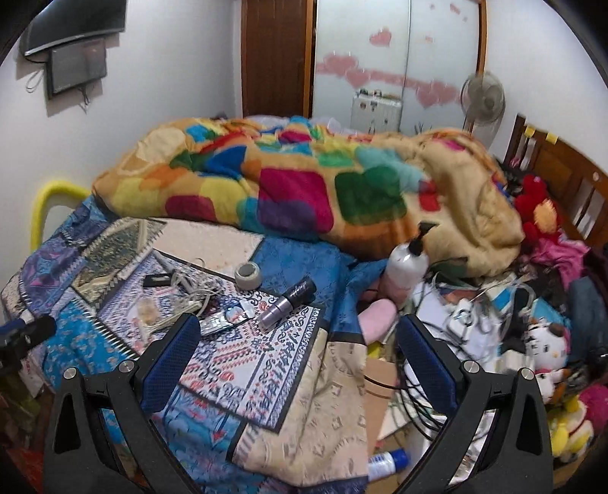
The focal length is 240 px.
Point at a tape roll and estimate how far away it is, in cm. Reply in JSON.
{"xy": [248, 274], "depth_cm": 33.8}
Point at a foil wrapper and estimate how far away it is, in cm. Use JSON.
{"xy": [228, 321], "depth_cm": 28.8}
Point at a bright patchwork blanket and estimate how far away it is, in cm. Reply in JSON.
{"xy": [304, 190], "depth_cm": 45.2}
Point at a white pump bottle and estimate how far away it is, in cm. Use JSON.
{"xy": [407, 262], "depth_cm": 35.8}
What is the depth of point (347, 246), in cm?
43.3
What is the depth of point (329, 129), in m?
0.97
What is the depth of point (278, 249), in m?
0.40
